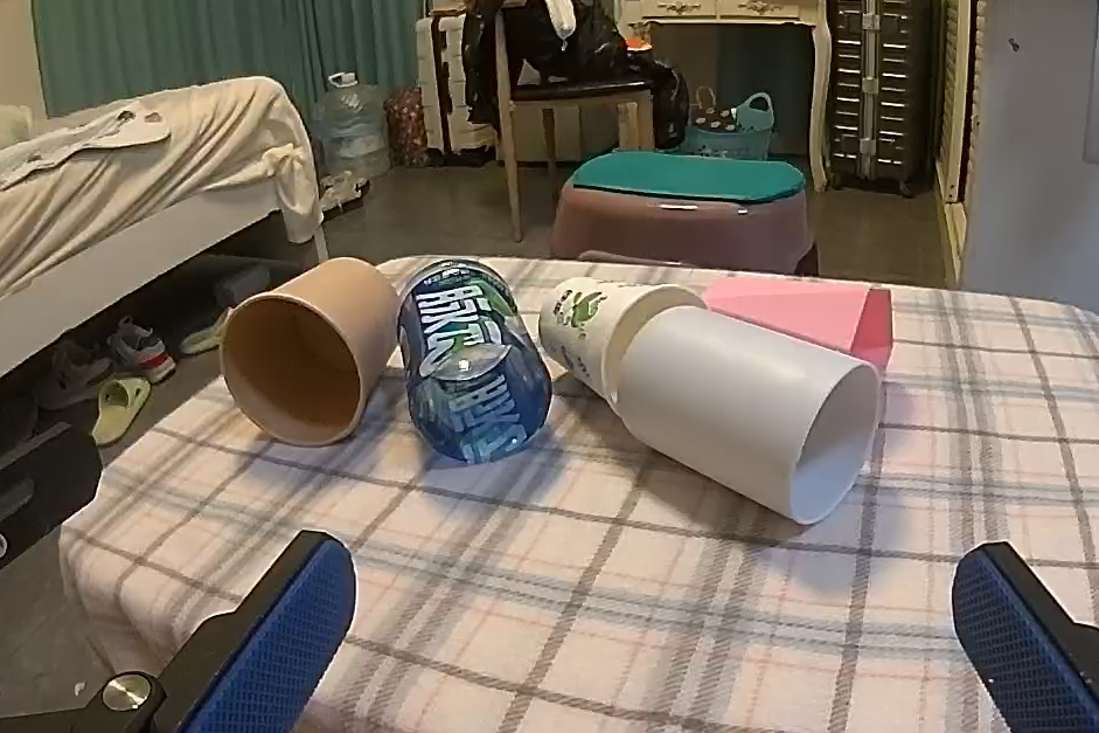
- With x counting up from the image's left edge, would assigning the tan cup near (310, 346)'s x to the white cup near (777, 415) by mistake give an x that is too small or too large?
a. too small
b. too large
- a
- A sideways reach starts at the tan cup near (310, 346) and ends at the white cup near (777, 415). Which image direction is that, right or left?
a. right
b. left
- a
- Moving straight from the camera at a steady speed, which of the tan cup near (310, 346) or the white cup near (777, 415) would be reached later?
a. the tan cup
b. the white cup
- a
